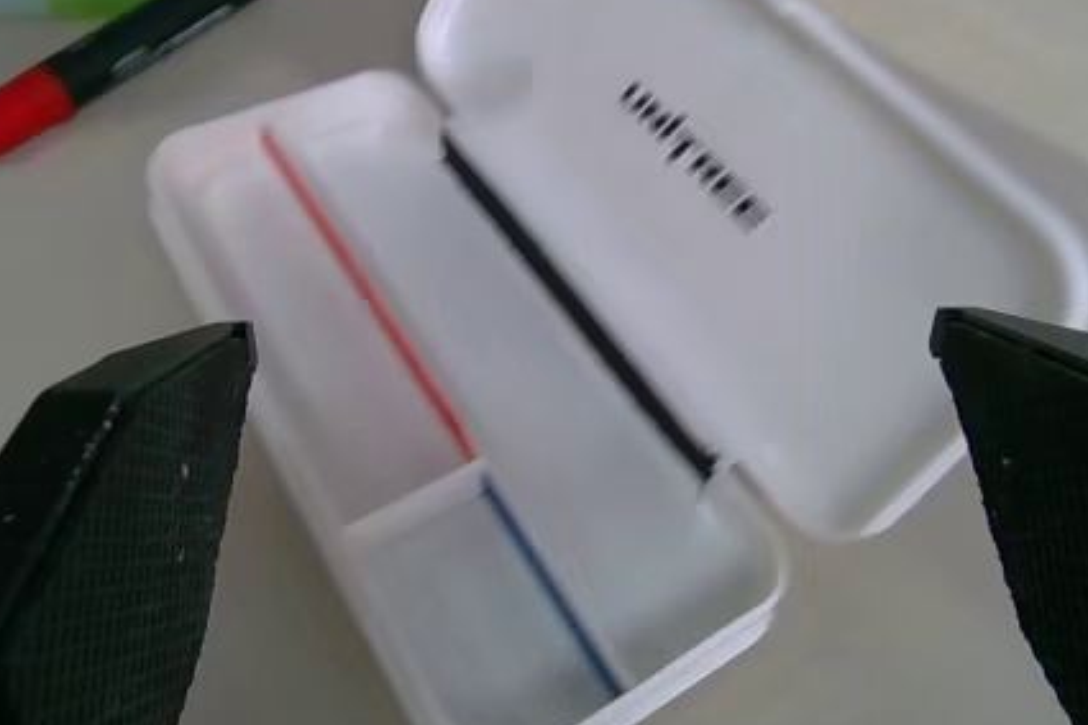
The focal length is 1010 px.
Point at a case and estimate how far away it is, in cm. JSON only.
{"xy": [592, 303], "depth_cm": 25.0}
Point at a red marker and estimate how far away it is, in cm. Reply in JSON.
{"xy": [47, 93], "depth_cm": 28.4}
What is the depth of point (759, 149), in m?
0.22
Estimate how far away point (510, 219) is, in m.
0.27
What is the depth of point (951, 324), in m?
0.10
